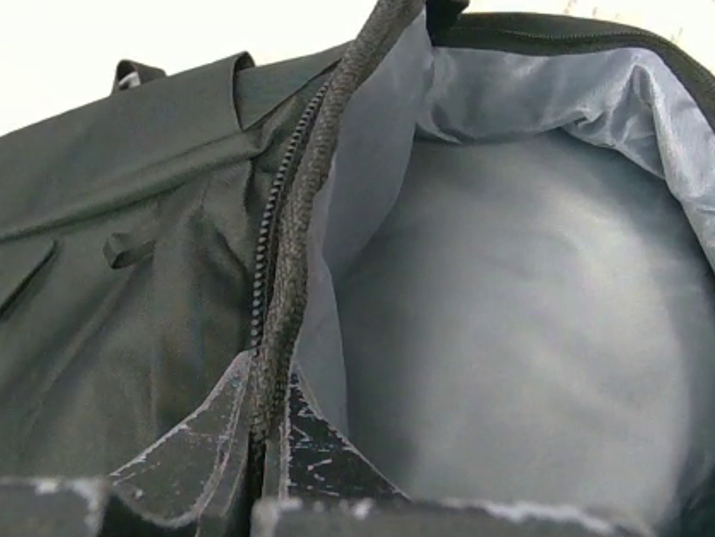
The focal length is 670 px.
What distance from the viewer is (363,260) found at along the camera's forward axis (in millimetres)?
311

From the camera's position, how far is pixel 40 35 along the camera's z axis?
410mm

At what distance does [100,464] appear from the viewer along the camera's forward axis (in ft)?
0.874

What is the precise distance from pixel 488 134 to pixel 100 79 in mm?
237

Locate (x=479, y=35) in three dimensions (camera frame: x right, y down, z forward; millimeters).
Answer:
(49, -94, 277)

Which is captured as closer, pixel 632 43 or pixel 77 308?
pixel 632 43

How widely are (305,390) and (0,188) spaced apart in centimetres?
29.6

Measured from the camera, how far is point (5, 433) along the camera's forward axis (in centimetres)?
30.4

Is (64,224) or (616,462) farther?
(64,224)

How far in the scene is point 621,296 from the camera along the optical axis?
0.293 m

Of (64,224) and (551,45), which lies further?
(64,224)

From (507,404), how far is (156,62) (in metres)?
0.275

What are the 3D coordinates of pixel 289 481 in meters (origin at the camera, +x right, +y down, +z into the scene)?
(-0.008, 0.025, 0.078)

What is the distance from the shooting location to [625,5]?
34.6cm

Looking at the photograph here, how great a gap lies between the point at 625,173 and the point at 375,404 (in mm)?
146

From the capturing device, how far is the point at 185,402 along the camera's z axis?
0.266m

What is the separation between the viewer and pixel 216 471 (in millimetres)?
81

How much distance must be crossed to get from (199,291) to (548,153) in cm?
16.6

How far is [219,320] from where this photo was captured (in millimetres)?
279

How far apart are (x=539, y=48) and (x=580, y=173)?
0.197 feet

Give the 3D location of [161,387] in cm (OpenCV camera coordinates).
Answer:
(-8.0, 4.9, 26.6)
